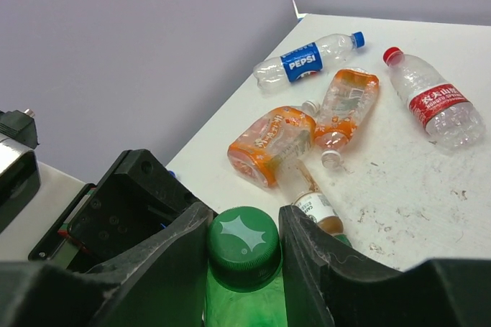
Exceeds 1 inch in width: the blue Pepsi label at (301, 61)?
yep
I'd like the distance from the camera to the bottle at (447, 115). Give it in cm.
43.7 centimeters
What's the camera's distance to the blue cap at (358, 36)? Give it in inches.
24.7 inches
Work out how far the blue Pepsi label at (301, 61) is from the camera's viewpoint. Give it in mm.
638 millimeters
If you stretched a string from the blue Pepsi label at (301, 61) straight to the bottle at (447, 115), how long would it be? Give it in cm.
30.4 centimeters
